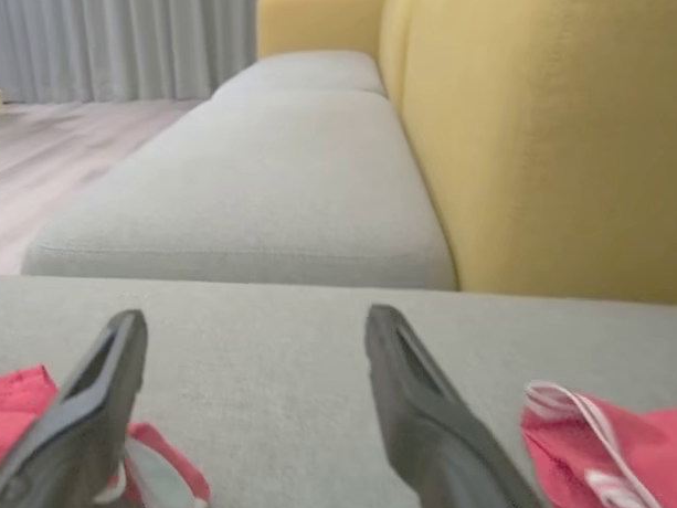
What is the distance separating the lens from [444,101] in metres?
0.888

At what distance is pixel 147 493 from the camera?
22.1 cm

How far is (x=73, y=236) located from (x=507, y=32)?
0.554m

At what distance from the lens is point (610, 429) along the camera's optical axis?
26.8 cm

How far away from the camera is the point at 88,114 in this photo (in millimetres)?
3297

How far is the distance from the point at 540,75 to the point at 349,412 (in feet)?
1.237

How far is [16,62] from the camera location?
11.993 feet

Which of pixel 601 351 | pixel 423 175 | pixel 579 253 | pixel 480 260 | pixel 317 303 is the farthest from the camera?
pixel 423 175

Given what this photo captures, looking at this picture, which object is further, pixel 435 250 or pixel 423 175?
pixel 423 175

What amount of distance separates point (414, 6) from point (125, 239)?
1.167m

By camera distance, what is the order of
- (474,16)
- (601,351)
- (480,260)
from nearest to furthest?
(601,351) < (480,260) < (474,16)

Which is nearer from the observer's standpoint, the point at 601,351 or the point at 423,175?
the point at 601,351

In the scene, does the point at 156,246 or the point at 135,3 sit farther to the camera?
the point at 135,3

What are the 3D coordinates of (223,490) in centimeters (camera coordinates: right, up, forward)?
(-5.7, -11.8, 25.9)

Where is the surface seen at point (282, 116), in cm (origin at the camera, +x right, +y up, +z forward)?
(-12.4, 29.7, 119.0)

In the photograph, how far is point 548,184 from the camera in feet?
1.832

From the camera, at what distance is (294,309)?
43.5 centimetres

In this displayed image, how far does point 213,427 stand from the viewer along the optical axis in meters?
0.296

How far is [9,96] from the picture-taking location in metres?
3.740

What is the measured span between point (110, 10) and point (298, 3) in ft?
5.265

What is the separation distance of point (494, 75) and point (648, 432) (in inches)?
17.20

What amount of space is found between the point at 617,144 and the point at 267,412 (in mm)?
407

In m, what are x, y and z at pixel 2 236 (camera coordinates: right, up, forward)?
(-1.011, 0.055, 1.510)
